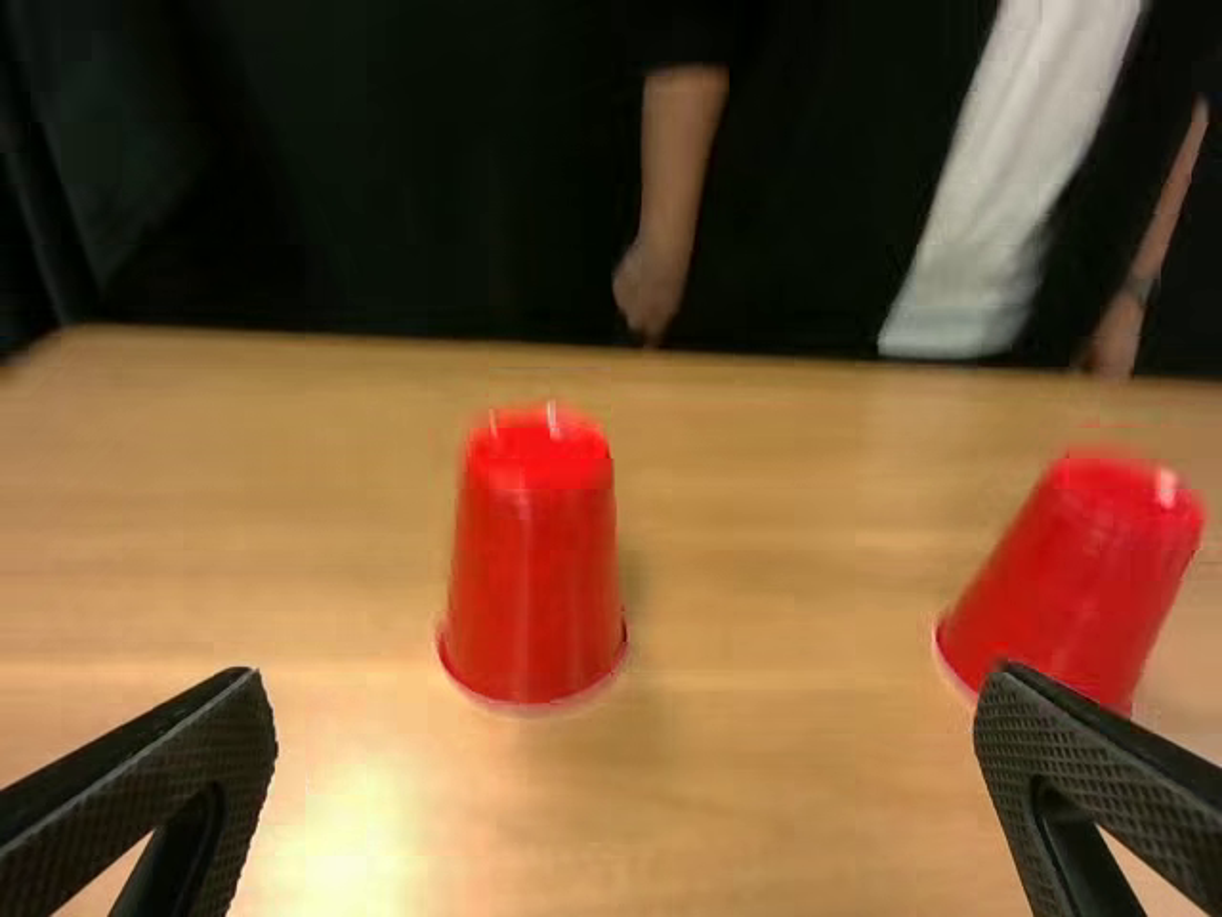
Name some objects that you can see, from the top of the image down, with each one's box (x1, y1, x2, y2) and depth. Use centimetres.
red plastic cup: [439, 405, 626, 705]; 31.4 cm
red plastic cup: [936, 453, 1205, 714]; 31.7 cm

